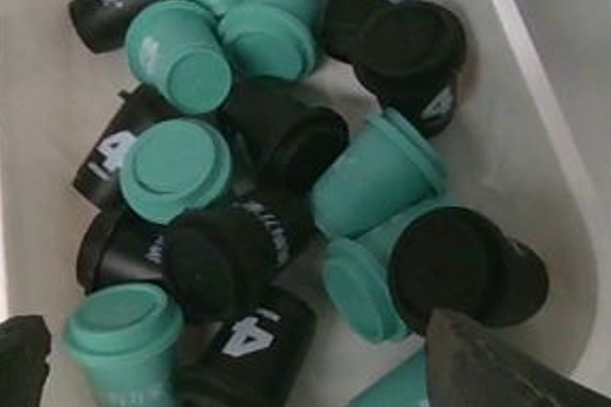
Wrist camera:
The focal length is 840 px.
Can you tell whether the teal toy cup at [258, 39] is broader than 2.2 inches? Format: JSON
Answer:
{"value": false}
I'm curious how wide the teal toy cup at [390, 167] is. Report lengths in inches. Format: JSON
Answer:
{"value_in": 1.0}
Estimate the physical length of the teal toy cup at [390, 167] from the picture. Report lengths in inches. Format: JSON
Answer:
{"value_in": 1.6}
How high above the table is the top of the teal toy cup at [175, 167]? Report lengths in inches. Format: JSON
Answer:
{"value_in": 1.8}
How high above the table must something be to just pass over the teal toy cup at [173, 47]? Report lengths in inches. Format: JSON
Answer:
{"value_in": 1.7}
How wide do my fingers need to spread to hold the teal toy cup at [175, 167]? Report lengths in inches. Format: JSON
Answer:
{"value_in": 1.4}
